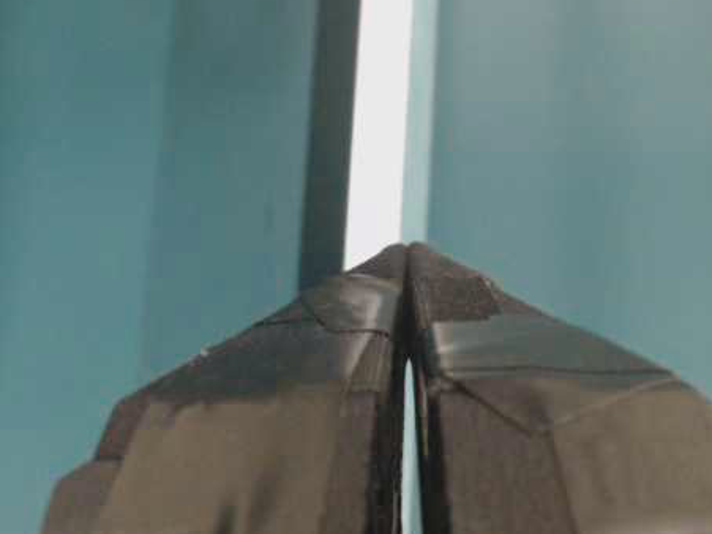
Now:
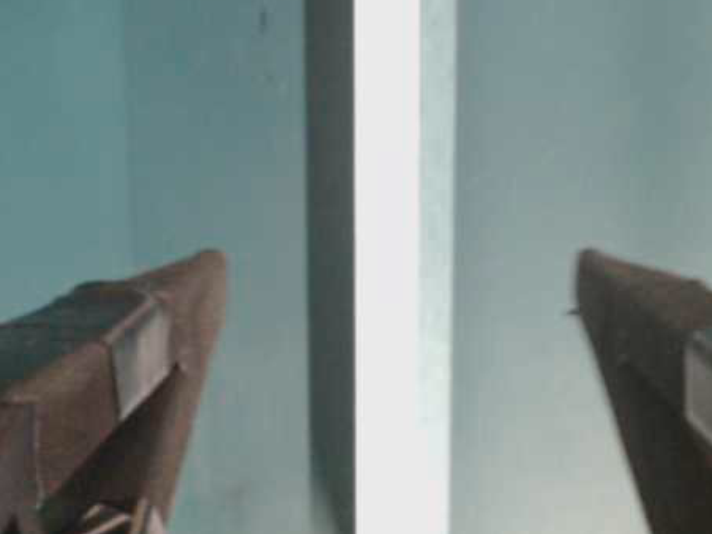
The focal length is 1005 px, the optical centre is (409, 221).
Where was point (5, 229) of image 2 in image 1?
[28, 358]
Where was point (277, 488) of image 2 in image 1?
out of view
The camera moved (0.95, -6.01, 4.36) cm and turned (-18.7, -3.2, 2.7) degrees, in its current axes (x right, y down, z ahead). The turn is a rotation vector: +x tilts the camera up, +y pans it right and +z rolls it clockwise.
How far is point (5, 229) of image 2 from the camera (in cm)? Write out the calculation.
In image 1: (28, 358)
Lens distortion: small
With the camera's turn undone = (28, 358) rotated by (18.7, 3.2, -2.7) degrees = (88, 44)
Disparity in y = 44 - 229 = -185 px
Pixels from centre = 44 - 221 = -177 px
Depth = (focal length × move down - pixels from centre × move ahead) / disparity = (1005 × (-6.01) - (-177) × 4.36) / (-185) = (-6040.05 - (-771.72)) / (-185) = -5268.33 / (-185) = 28.5 cm
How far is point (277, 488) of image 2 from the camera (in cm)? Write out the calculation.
In image 1: out of view, so can't triangulate
Depth ≈ 29.8 cm
